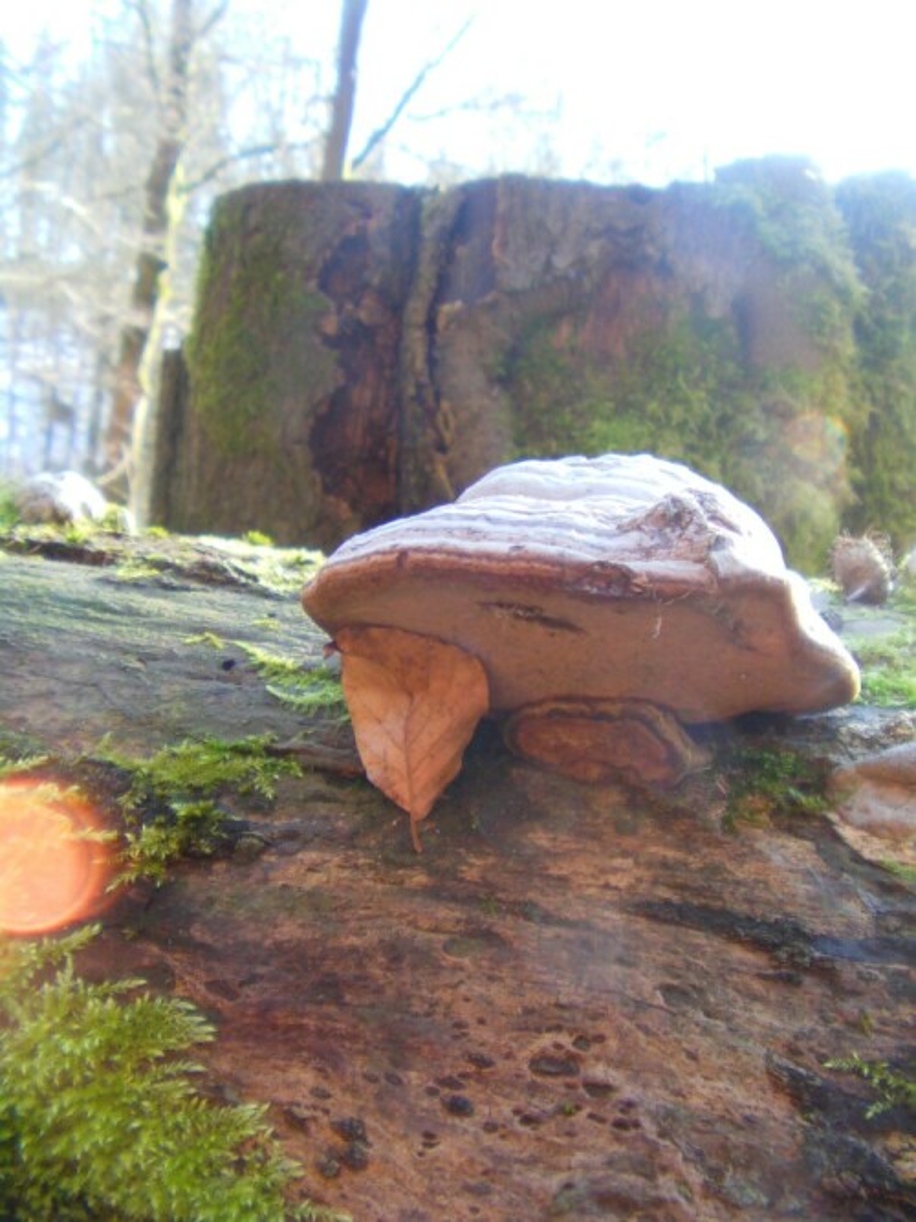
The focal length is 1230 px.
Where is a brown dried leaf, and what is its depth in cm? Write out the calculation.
Location: (411, 711)
Endpoints: (394, 629), (418, 851)
Size in pixels = √((418 − 394)² + (851 − 629)²) = 223 px
Real size ≈ 6.7 cm
Depth = focal length × real size / size in pixels = 1230 × 6.7 / 223 = 37.0 cm
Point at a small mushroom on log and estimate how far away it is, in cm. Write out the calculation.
Location: (572, 625)
Endpoints: (336, 642), (808, 609)
Size in pixels = √((808 − 336)² + (642 − 609)²) = 473 px
Real size ≈ 13.6 cm
Depth = focal length × real size / size in pixels = 1230 × 13.6 / 473 = 35.4 cm
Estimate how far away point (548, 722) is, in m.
0.38
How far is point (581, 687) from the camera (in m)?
0.37
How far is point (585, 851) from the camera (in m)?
0.37
